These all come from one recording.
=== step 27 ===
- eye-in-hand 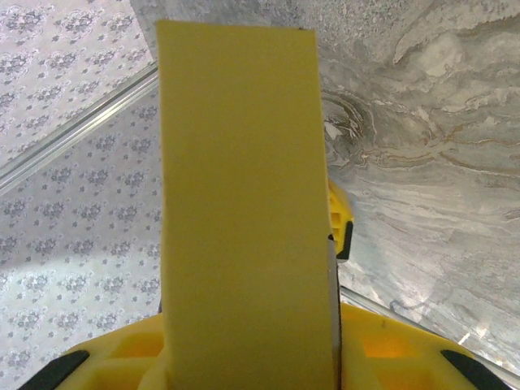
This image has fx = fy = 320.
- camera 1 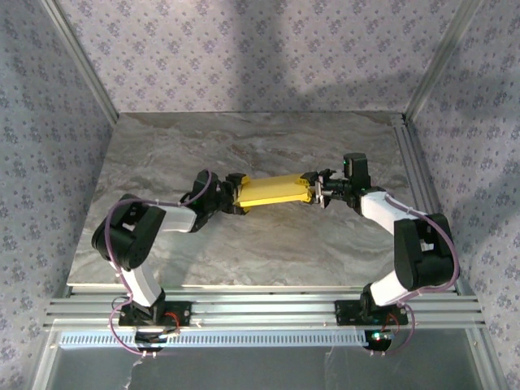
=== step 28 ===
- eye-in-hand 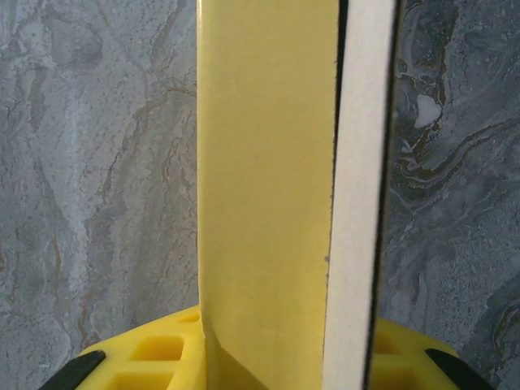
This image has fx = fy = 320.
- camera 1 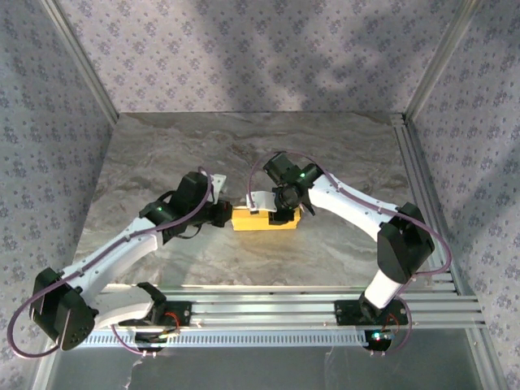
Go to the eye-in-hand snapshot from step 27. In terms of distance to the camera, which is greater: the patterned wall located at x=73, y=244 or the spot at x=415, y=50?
patterned wall located at x=73, y=244
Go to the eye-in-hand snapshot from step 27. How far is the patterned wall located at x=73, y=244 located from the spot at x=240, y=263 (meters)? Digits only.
0.837
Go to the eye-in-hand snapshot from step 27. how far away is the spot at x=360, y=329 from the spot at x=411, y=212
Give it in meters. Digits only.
0.213
